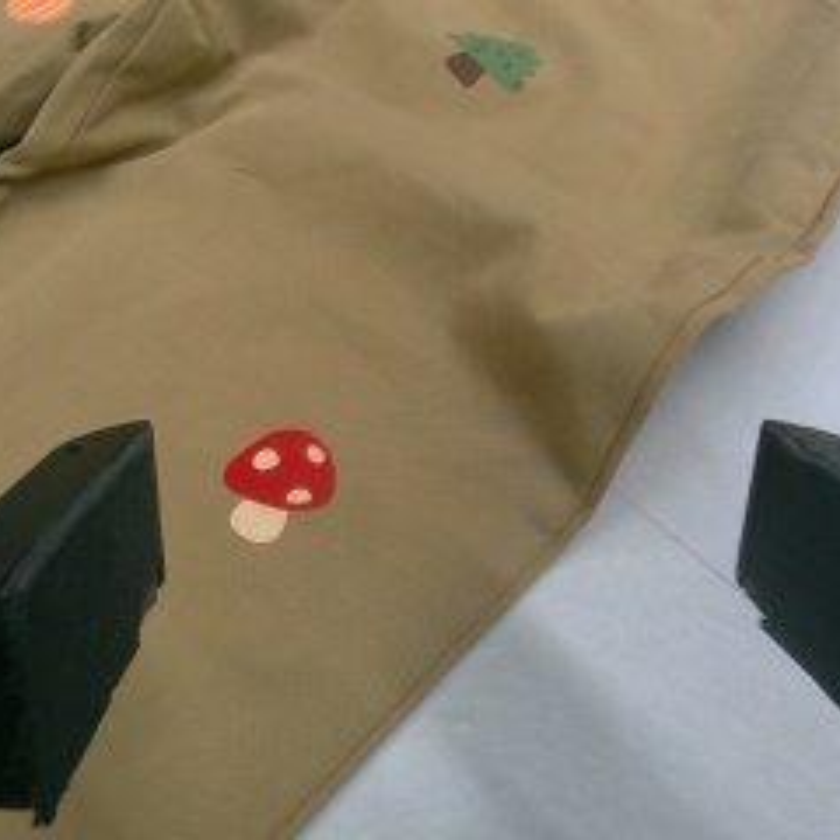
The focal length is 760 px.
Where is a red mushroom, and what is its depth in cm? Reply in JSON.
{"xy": [281, 470], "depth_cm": 16.4}
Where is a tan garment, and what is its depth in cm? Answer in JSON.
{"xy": [292, 236], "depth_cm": 19.6}
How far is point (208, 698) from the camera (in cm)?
13.9
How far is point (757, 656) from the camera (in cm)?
14.4
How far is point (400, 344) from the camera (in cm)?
17.8
